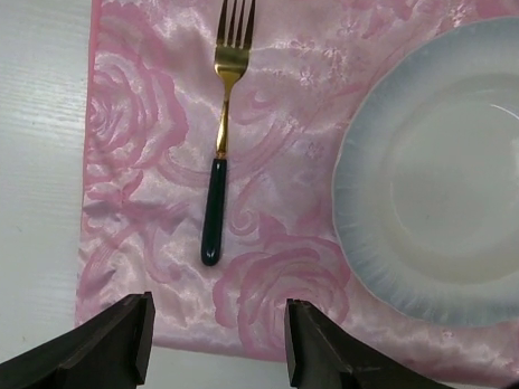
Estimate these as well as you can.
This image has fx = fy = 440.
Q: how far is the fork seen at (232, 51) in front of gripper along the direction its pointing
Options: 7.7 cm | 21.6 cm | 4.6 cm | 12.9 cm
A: 21.6 cm
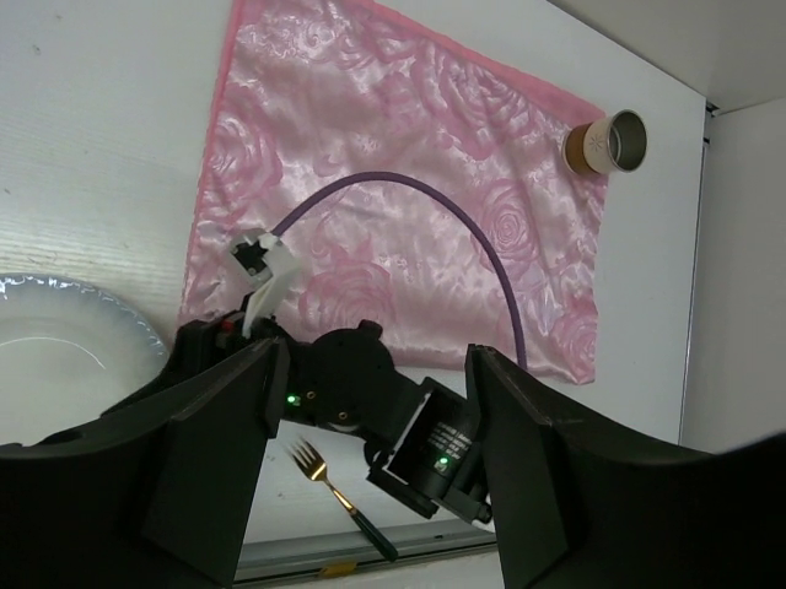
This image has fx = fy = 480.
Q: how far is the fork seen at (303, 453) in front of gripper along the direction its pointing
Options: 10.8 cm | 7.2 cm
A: 10.8 cm
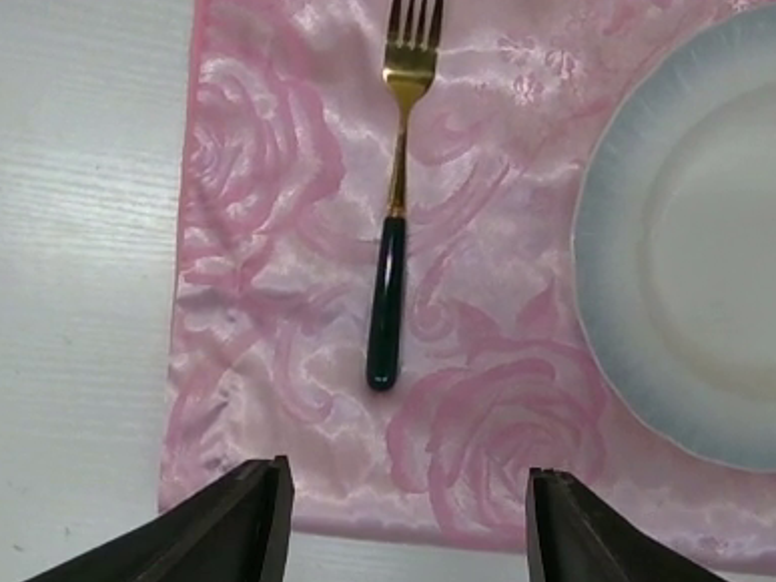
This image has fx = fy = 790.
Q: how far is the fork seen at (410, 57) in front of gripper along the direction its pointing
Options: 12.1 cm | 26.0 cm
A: 26.0 cm
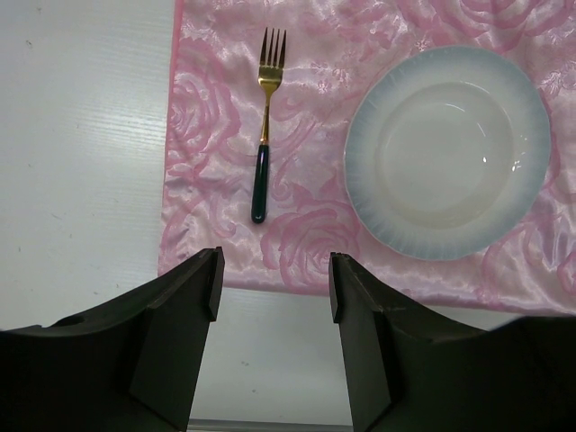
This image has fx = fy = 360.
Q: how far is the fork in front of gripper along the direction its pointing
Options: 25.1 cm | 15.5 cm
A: 25.1 cm
